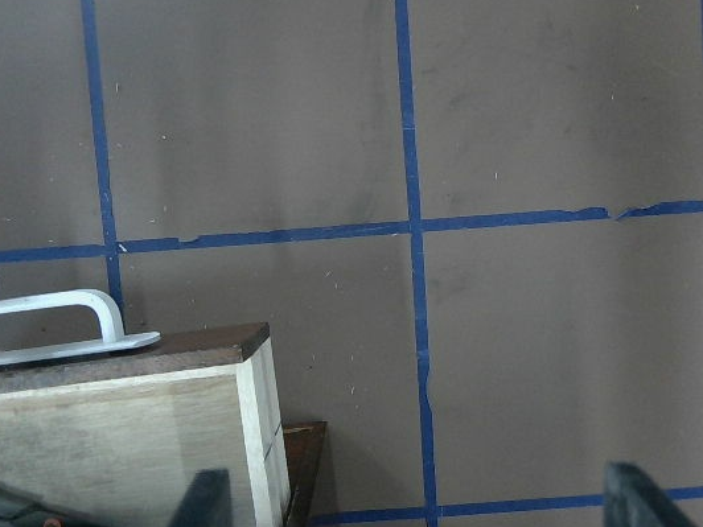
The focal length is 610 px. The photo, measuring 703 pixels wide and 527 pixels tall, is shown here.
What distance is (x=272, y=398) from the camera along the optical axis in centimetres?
35.3

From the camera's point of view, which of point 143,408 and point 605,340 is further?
point 605,340

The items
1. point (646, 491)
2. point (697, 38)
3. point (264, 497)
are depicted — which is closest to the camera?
point (646, 491)

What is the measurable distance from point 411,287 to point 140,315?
0.220 metres

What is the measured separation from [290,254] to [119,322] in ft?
0.485

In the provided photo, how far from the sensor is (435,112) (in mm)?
479

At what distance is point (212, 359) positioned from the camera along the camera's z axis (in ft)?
1.045

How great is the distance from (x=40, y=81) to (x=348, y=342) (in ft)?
1.040

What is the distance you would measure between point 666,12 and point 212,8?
351 mm

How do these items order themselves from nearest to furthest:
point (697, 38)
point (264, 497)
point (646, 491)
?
point (646, 491), point (264, 497), point (697, 38)

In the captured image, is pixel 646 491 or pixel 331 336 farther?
pixel 331 336

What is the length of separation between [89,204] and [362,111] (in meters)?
0.229

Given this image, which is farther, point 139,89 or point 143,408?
point 139,89

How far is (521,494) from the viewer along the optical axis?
509 mm

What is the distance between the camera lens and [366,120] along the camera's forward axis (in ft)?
1.576

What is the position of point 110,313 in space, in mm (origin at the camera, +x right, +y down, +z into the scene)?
(-150, 31, 385)

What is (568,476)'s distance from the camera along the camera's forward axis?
0.507 m

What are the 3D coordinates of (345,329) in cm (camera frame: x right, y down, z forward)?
(-0.5, 5.4, 49.8)

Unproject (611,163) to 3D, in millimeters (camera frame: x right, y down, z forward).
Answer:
(205, -79, 480)

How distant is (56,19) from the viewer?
0.477 m

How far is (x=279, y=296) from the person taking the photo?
1.627 ft

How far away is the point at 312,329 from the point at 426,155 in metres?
0.166

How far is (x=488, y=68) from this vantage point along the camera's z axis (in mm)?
474
